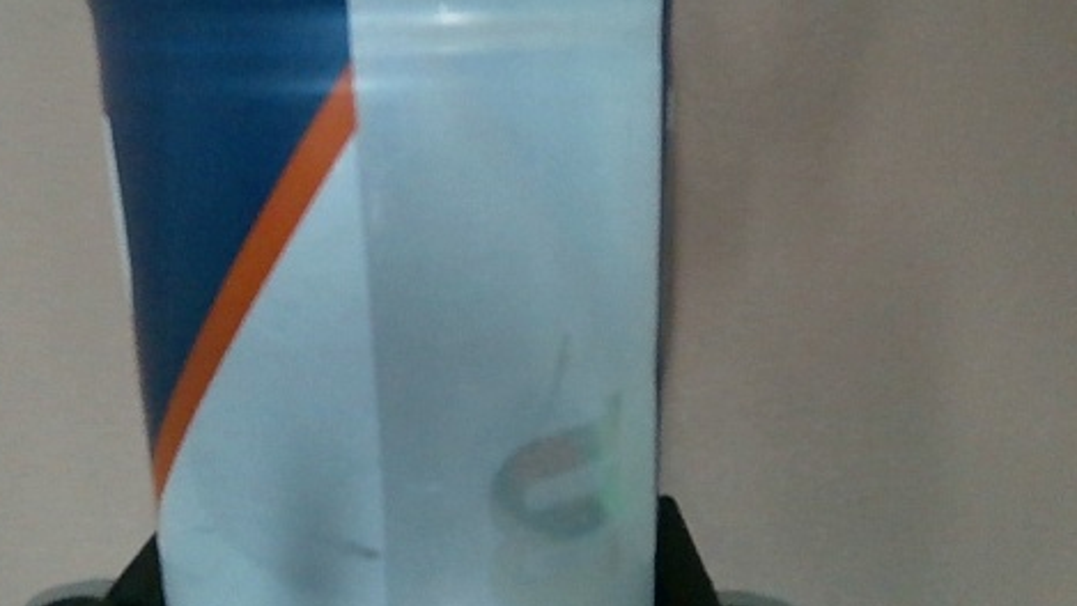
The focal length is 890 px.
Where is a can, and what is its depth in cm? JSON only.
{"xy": [384, 111], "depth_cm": 10.2}
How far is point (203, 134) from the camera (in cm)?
10.4
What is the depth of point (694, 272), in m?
0.178
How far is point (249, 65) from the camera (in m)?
0.101
